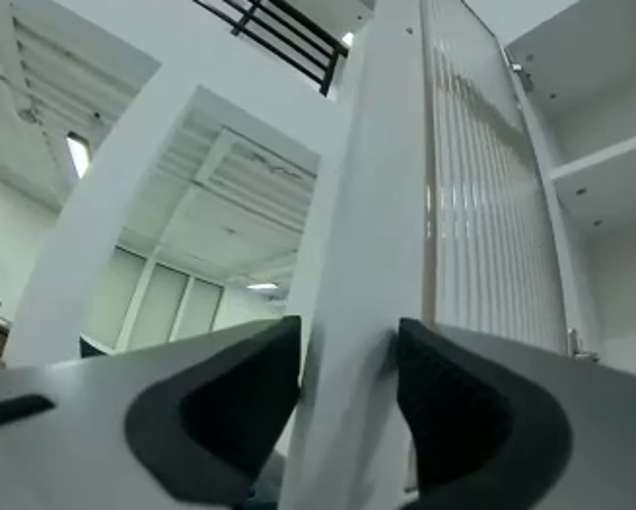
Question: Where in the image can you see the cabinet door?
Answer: 372,185

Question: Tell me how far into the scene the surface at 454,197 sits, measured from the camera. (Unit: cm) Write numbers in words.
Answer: fifteen centimetres

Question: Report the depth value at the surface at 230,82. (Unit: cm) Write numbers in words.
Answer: one hundred thirty-four centimetres

